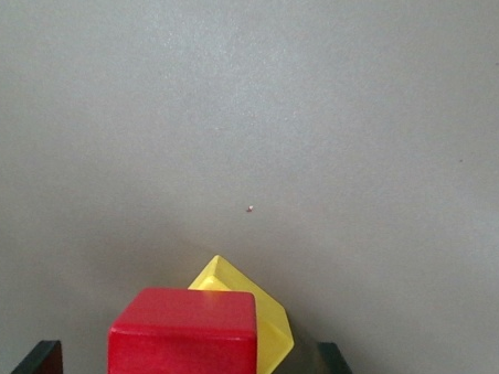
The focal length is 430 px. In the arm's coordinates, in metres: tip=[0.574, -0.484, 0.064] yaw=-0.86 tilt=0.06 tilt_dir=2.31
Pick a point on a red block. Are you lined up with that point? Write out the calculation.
Red block: pixel (182, 369)
Where the gripper would land: (189, 351)
Error right in the picture ≈ 0.001 m
Error up in the picture ≈ 0.007 m, after correcting for the viewing angle (in raw pixels, the point is below the landing spot)
Picture right, in the arm's axes = (cos(yaw), sin(yaw)) = (cos(-0.86), sin(-0.86)) = (0.652, -0.758)
Picture up, in the arm's axes = (-sin(yaw), cos(yaw)) = (0.758, 0.652)
Move = error right * picture right + error up * picture up = 0.001 * (0.652, -0.758) + 0.007 * (0.758, 0.652) = (0.006, 0.004) m
Target = tip + move = (0.574, -0.484) + (0.006, 0.004) = (0.580, -0.480) m
Distance to move = sqrt(0.006^2 + 0.004^2) = 0.007 m
Lined up (within 0.02 m)? 0.007 < 0.02, so yes
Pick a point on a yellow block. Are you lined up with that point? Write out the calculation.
Yellow block: pixel (273, 334)
Where the gripper would land: (189, 351)
Error right in the picture ≈ 0.033 m
Error up in the picture ≈ -0.005 m, after correcting for the viewing angle (in raw pixels, the point is above the landing spot)
Picture right, in the arm's axes = (cos(yaw), sin(yaw)) = (cos(-0.86), sin(-0.86)) = (0.652, -0.758)
Picture up, in the arm's axes = (-sin(yaw), cos(yaw)) = (0.758, 0.652)
Move = error right * picture right + error up * picture up = 0.033 * (0.652, -0.758) + (-0.005) * (0.758, 0.652) = (0.018, -0.028) m
Target = tip + move = (0.574, -0.484) + (0.018, -0.028) = (0.592, -0.512) m
Distance to move = sqrt(0.018^2 + (-0.028)^2) = 0.033 m
Lined up (within 0.02 m)? 0.033 >= 0.02, so no
